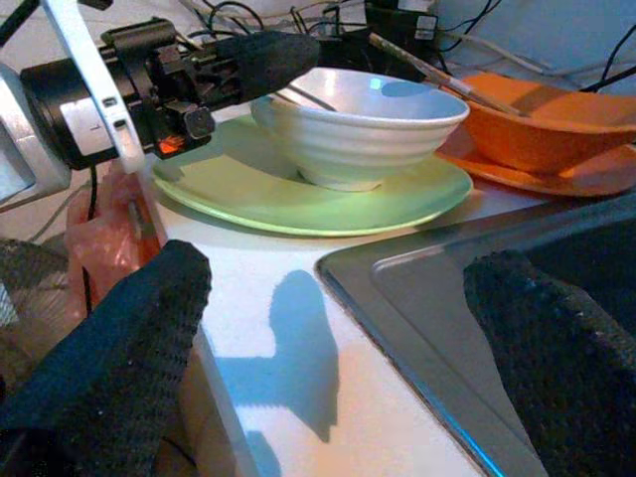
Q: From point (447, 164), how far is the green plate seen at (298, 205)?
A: 0.129 m
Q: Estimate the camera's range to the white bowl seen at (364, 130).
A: 0.214 m
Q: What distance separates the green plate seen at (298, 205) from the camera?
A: 0.261 m
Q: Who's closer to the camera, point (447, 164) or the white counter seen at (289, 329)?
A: the white counter seen at (289, 329)
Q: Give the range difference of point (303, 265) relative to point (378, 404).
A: 0.067 m
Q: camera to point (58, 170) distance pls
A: 0.166 m
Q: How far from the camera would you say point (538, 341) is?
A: 0.074 m
